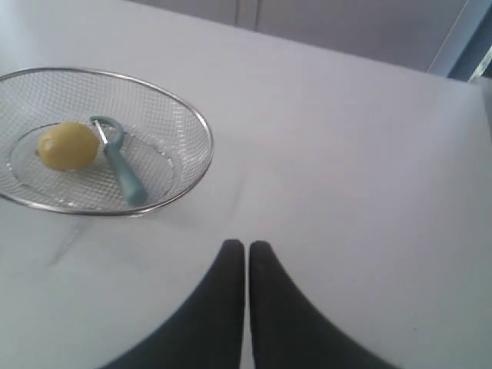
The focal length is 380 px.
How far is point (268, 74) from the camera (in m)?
0.656
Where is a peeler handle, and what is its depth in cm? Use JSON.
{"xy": [132, 188], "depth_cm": 43.3}
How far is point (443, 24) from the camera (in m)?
1.085
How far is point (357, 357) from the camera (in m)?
0.060
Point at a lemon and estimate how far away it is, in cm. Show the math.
Pixel: (67, 146)
Edges: (68, 122), (68, 169)
Apparent size = 169 - 122 = 47 px
True size ~ 5.5 cm
Depth = focal length * true size / apparent size = 380 * 5.5 / 47 = 44.5 cm
